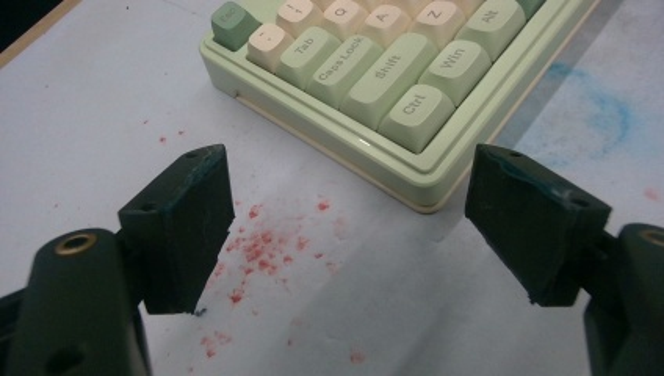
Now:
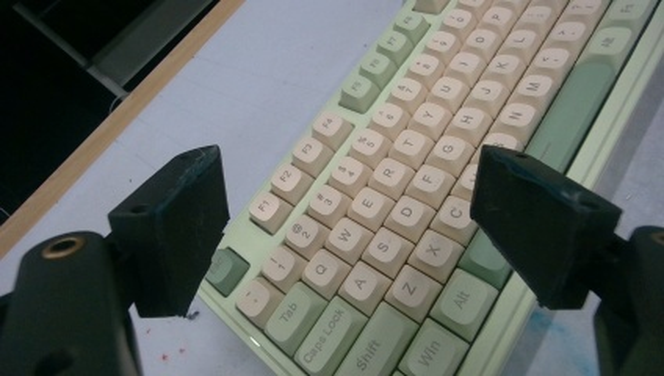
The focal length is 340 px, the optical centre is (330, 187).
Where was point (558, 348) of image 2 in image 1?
[575, 88]
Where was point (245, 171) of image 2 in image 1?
out of view
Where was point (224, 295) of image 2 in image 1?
[234, 50]
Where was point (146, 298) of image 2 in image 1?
on the gripper
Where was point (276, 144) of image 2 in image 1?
out of view
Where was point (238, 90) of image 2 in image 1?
out of view
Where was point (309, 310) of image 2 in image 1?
[326, 44]
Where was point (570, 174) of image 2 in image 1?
out of view
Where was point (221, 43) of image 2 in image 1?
out of view
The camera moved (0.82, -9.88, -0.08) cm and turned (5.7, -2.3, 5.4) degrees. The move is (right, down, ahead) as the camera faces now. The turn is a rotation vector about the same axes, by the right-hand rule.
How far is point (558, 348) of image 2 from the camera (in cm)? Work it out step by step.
Match in image 1: (575, 88)
Lens distortion: small
Corrected for the turn = (575, 88) rotated by (-5.7, 2.3, -5.4) degrees = (580, 98)
Parallax in y = 98 - 348 = -250 px
Pixels from centre = 98 - 187 = -89 px
Depth = (focal length × move down - pixels from centre × move ahead) / parallax = (340 × (-9.88) - (-89) × (-0.08)) / (-250) = (-3359.2 - 7.12) / (-250) = -3366.32 / (-250) = 13.5 cm
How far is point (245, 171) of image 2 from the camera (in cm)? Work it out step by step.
Match in image 1: out of view, so can't triangulate
Depth ≈ 25.1 cm
